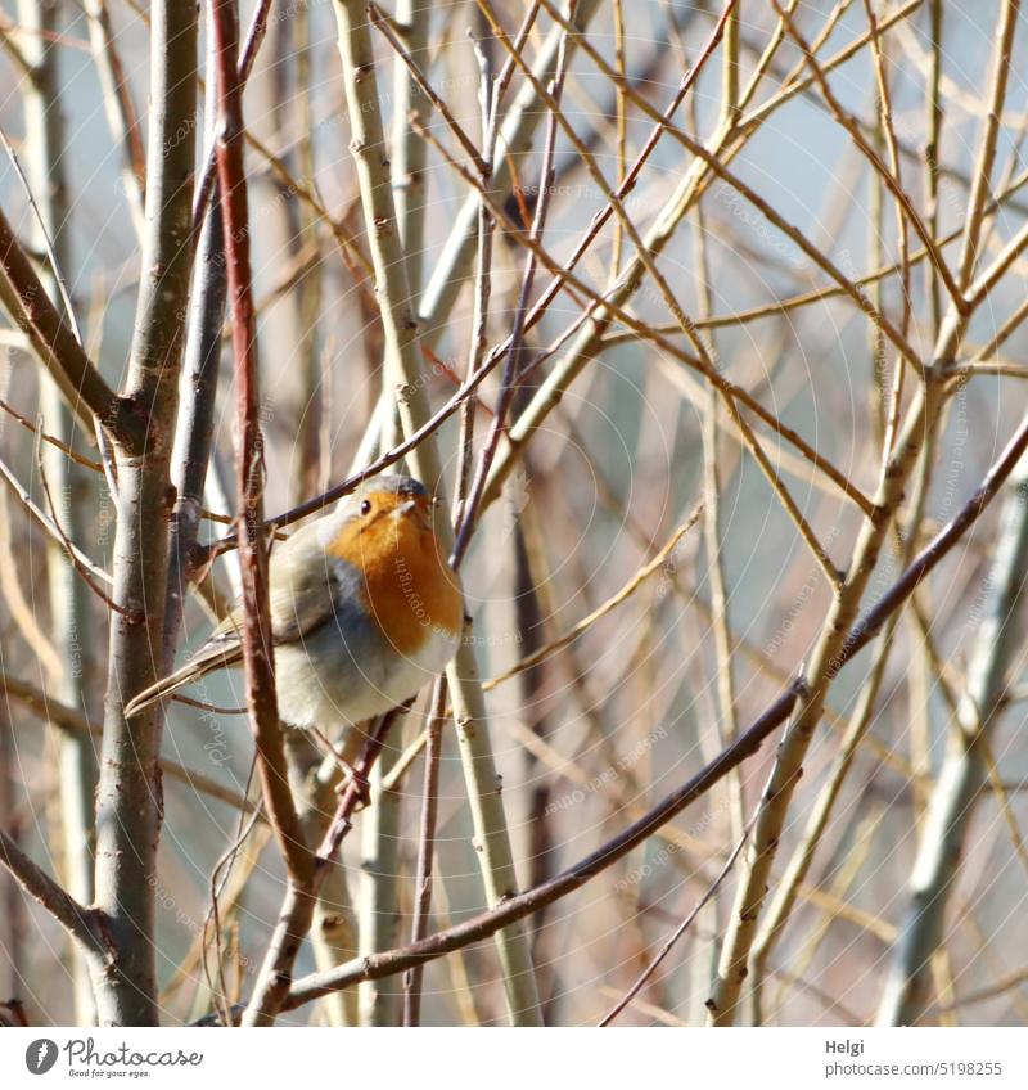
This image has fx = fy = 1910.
In terms of distance to the camera, between the surface at (x=198, y=179) and the bird the larger belongs to the bird.
The range from the camera to the surface at (x=50, y=196) is 661 mm.
The bird seen at (x=348, y=616) and the surface at (x=198, y=179) are 176 mm apart.
The distance from the camera to the surface at (x=284, y=588) is 668 mm.
As far as I can tell, the surface at (x=35, y=64) is 657 mm from the camera.
distance from the surface at (x=35, y=64) to the surface at (x=284, y=588) is roughly 199 mm
